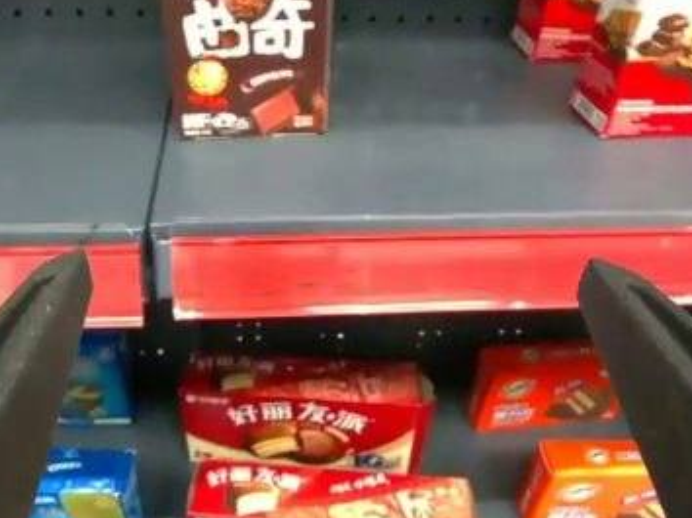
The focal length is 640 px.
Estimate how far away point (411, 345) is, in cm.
73.4
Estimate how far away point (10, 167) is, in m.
0.339
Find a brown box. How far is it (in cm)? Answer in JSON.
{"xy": [249, 30], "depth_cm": 33.0}
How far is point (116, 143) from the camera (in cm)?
36.4
